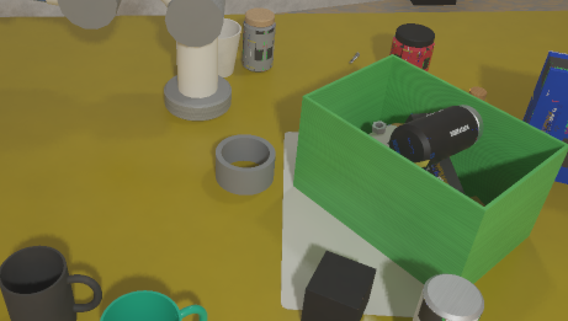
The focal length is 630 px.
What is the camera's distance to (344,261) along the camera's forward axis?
79.5cm

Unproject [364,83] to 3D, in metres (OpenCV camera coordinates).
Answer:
(0.124, -0.121, 0.981)

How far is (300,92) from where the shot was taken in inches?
47.79

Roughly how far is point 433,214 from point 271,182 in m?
0.29

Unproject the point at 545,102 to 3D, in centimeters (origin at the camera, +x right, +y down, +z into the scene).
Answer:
(39.9, -8.9, 97.9)

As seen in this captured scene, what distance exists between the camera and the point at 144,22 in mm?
1395

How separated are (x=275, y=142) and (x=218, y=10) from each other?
0.800ft

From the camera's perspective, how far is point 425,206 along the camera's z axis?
2.622 ft

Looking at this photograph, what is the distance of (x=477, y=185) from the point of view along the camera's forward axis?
0.98 m

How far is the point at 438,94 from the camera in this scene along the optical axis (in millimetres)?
965

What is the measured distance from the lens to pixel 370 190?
0.86 m

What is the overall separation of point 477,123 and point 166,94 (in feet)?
1.76

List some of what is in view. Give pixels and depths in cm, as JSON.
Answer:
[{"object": "jar", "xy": [258, 39], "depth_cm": 120.9}]

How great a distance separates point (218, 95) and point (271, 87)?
0.14 meters

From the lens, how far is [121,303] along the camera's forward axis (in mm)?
699
